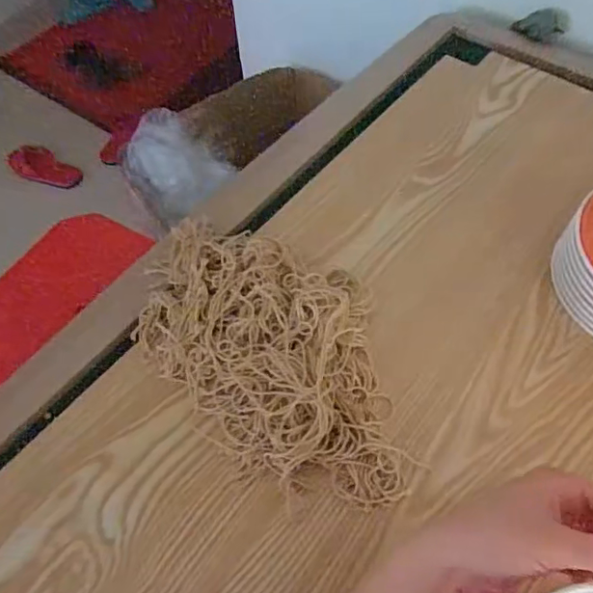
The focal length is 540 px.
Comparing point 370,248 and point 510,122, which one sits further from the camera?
point 510,122

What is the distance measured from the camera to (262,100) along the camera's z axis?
99.1 cm

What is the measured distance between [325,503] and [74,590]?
0.189m

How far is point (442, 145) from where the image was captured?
59.4 cm

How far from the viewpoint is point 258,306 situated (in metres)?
0.439

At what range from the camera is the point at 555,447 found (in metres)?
0.417

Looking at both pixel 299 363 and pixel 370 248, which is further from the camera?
pixel 370 248

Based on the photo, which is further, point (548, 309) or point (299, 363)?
point (548, 309)

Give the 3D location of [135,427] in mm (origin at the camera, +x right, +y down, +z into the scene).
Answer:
(-131, 107, 433)

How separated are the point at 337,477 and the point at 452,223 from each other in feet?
0.914

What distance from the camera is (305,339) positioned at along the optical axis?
1.360 feet

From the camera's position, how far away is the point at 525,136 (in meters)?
0.594

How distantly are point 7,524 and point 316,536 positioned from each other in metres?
0.231

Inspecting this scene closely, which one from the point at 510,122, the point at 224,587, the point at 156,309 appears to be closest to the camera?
the point at 224,587

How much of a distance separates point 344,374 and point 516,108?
0.397 meters

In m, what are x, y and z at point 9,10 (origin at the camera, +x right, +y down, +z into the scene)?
(-0.544, -0.540, 1.053)

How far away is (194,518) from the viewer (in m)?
0.396

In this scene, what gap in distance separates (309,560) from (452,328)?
0.229 metres

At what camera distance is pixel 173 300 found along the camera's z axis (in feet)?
1.537

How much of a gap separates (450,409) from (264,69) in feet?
2.727

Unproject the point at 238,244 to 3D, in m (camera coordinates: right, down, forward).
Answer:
(-0.051, -0.046, 0.482)

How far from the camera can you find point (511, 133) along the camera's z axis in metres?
0.598

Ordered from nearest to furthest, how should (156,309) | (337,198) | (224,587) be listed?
(224,587)
(156,309)
(337,198)
